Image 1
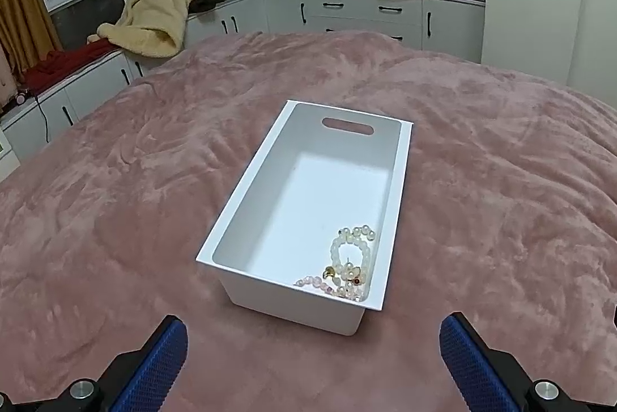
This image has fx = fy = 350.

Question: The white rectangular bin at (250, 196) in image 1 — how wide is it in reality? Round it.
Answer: 0.18 meters.

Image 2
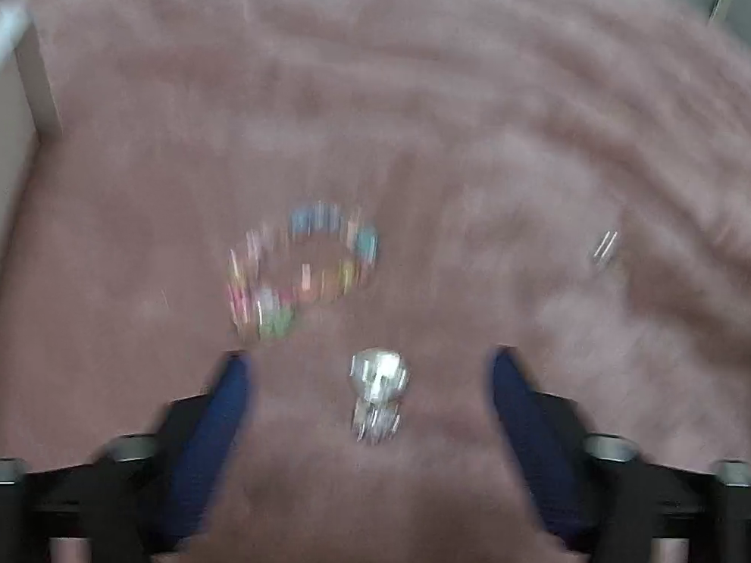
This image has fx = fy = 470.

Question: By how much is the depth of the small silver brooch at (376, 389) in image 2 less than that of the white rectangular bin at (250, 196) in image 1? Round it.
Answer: 0.21 meters.

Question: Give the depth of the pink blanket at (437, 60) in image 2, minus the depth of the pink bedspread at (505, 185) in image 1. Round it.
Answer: -0.16 meters.

